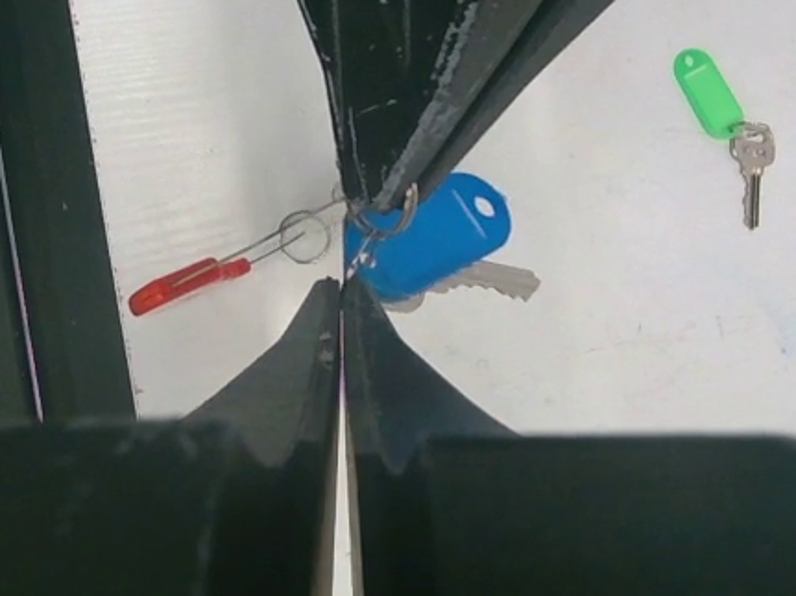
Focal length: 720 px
Tell me the distance from the viewpoint to the blue key located at (458, 226).
0.163 m
Tell me the distance from the viewpoint to the green key located at (708, 93).
0.353 m
If the gripper were to line up with the green key located at (708, 93), would it shift left or right?
right
Quick one: lateral offset from the jaws to the blue key located at (458, 226)?
right 0.027 m
